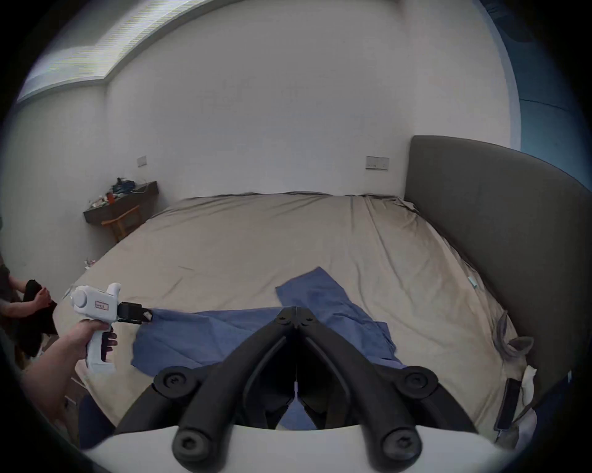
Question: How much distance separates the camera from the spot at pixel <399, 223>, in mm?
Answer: 833 mm

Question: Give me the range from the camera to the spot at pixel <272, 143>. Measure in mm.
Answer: 1127 mm

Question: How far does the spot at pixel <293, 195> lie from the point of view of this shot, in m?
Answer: 1.256 m

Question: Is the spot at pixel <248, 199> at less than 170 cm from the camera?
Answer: yes

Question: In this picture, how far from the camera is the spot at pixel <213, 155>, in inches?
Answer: 47.2 in

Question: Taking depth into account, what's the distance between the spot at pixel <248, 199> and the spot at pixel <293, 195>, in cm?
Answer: 33.7 cm

